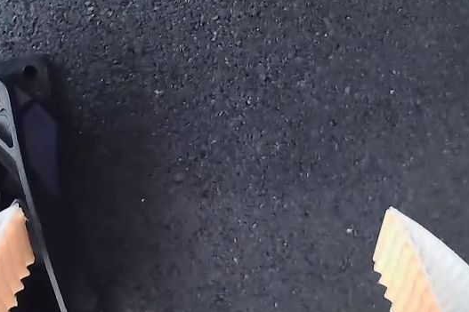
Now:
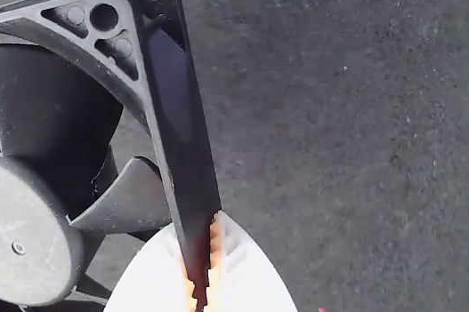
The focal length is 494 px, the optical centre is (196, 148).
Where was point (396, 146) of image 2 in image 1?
[219, 288]
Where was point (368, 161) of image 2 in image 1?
[182, 305]
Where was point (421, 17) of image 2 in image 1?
[253, 127]
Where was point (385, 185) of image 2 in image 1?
out of view
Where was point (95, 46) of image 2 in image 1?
moved
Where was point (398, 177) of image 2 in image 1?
out of view
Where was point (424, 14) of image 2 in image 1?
[258, 123]
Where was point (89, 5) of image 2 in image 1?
moved
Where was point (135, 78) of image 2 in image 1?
moved
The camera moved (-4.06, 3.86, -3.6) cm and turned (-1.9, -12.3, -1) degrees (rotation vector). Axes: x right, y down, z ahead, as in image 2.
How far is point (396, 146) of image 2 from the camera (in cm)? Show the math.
Match in image 1: (219, 288)
Lens distortion: too large to triangulate
Depth ≈ 17.5 cm
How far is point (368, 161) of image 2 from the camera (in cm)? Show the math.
Match in image 1: (182, 305)
Lens distortion: too large to triangulate
Depth ≈ 18.0 cm
